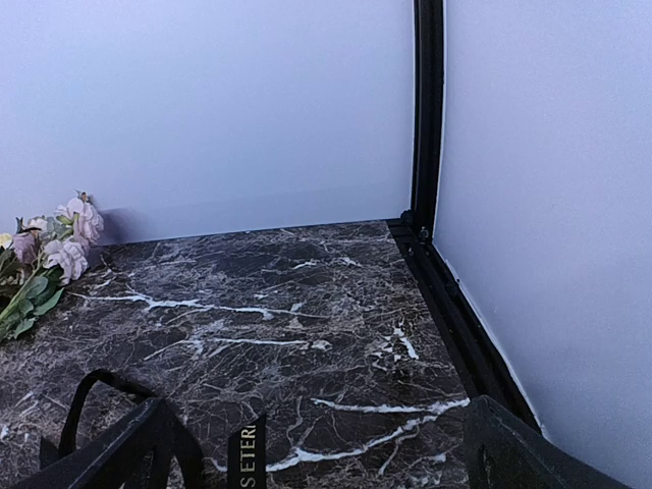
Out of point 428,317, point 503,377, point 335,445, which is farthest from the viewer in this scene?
point 428,317

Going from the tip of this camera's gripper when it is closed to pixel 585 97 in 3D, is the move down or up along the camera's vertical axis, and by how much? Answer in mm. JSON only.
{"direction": "up", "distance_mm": 148}

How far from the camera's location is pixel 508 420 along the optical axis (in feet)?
0.236

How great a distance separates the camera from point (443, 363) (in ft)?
0.840

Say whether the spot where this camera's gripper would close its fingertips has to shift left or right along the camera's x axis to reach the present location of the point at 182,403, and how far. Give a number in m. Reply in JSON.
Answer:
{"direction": "left", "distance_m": 0.103}

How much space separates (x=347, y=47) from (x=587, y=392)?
0.438 metres

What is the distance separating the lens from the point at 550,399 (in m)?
0.219

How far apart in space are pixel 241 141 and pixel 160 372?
306 mm

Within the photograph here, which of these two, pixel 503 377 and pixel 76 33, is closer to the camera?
pixel 503 377

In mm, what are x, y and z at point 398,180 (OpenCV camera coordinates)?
(118, -93, 487)

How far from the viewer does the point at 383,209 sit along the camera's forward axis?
507 mm

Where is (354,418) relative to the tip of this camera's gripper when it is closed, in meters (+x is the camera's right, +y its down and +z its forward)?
(0.025, 0.068, 0.128)

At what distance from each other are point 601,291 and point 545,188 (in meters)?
0.094

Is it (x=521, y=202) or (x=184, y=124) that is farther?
(x=184, y=124)

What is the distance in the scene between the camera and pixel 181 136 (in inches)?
16.94

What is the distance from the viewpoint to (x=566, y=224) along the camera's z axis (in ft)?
0.681

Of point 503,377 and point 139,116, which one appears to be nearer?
point 503,377

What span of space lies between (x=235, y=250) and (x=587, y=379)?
15.38 inches

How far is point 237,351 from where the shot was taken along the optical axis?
0.283 metres

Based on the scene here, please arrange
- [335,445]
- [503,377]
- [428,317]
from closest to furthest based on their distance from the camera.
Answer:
[335,445] < [503,377] < [428,317]

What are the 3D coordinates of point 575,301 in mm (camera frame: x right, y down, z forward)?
(185, 40, 200)

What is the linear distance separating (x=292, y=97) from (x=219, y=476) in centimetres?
41.2

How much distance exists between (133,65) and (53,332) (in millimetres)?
345

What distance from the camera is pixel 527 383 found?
0.837 feet

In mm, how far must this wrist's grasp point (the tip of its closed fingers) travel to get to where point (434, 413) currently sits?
164

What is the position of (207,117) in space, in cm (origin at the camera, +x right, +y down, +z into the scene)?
(-14.3, -16.7, 42.2)

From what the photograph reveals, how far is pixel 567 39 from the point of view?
16.6 cm
